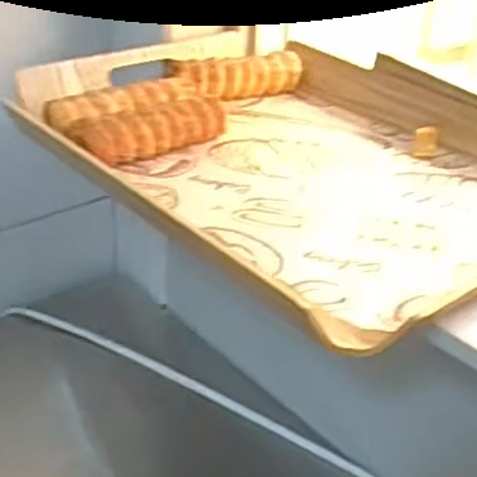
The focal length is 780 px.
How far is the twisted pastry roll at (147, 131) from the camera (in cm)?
63.2
